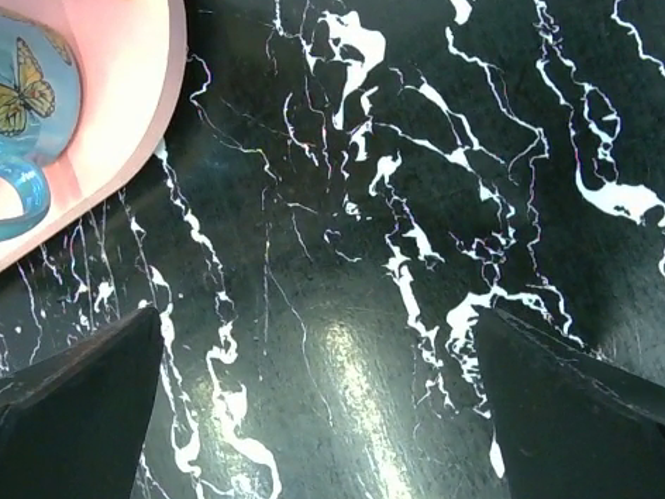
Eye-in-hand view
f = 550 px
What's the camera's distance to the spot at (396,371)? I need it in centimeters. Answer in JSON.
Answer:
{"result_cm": 27.0}
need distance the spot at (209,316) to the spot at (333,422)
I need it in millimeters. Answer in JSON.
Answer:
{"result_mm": 89}
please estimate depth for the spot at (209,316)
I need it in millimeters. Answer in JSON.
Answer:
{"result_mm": 307}
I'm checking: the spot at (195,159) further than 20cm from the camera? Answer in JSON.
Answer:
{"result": true}
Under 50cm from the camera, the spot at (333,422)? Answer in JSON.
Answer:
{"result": true}
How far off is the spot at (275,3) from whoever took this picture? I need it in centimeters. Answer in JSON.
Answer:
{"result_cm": 28.3}
